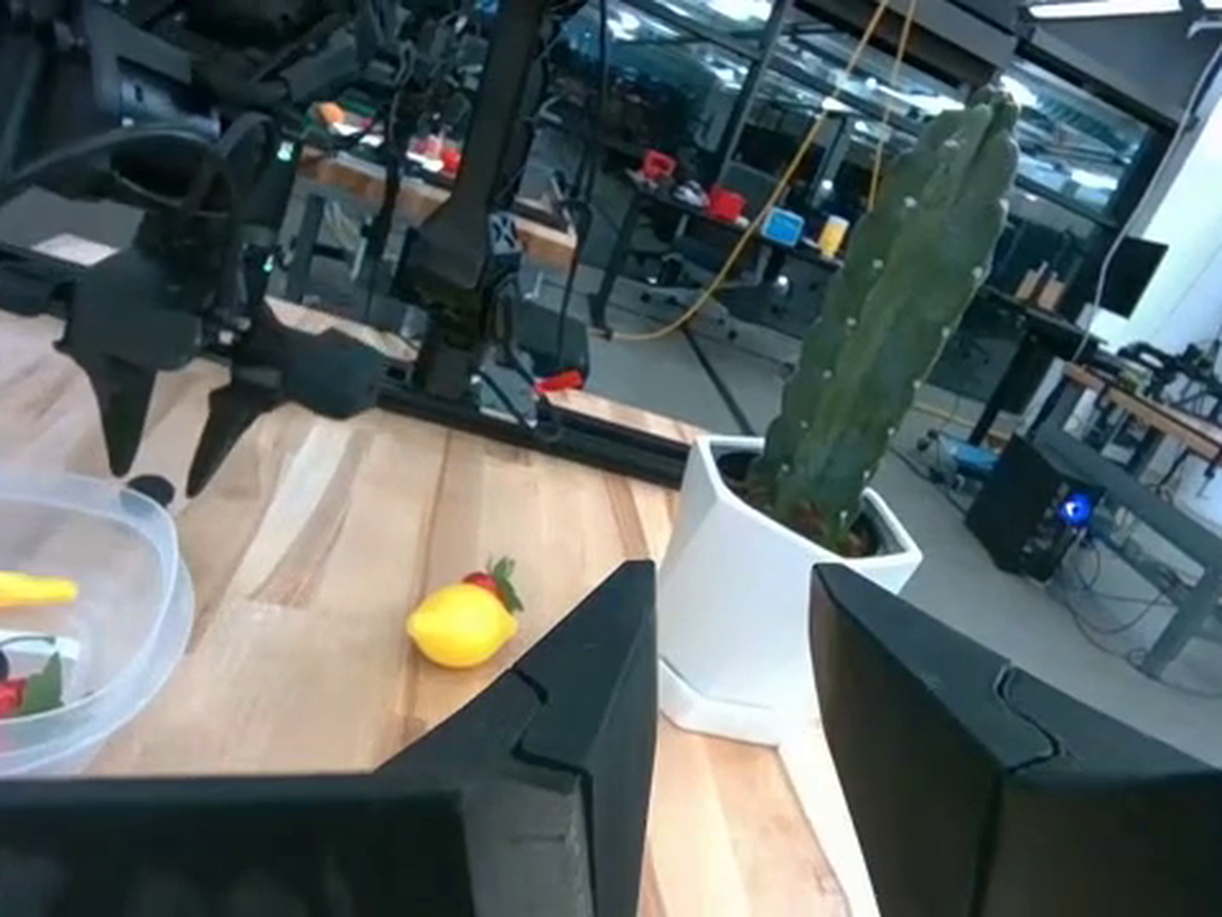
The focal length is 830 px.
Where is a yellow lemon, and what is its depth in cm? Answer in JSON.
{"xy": [462, 625], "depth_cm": 43.0}
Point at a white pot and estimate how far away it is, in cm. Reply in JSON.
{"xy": [734, 571], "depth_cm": 44.2}
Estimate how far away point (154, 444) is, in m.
0.523
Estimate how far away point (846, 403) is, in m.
0.438
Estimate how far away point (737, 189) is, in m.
4.434
